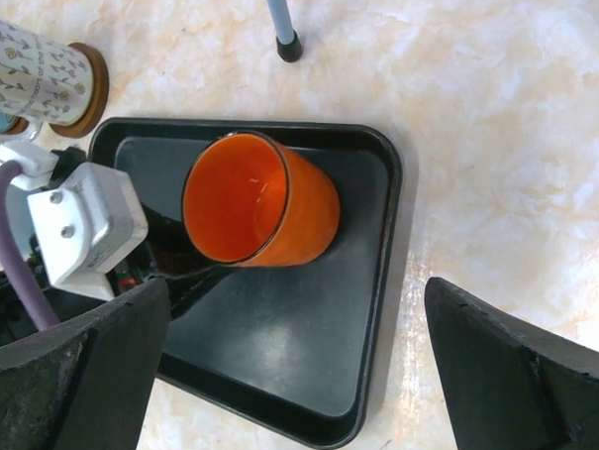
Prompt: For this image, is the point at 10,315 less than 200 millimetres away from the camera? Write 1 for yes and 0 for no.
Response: 0

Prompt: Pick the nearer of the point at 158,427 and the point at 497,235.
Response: the point at 497,235

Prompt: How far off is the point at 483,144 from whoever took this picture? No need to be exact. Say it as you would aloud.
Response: two hundred eighty-seven millimetres

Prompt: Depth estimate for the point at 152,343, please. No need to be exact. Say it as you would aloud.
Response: one hundred thirty-one millimetres

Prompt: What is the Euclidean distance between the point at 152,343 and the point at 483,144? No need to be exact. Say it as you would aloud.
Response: two hundred forty-seven millimetres

